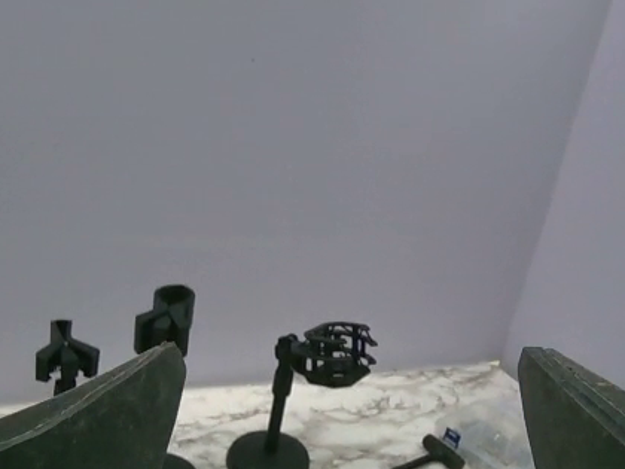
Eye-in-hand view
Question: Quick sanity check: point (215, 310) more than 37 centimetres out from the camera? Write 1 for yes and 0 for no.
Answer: 1

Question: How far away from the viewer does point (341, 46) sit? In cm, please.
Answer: 85.0 centimetres

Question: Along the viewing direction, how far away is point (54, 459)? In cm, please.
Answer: 9.2 centimetres

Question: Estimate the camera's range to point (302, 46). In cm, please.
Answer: 82.8 centimetres

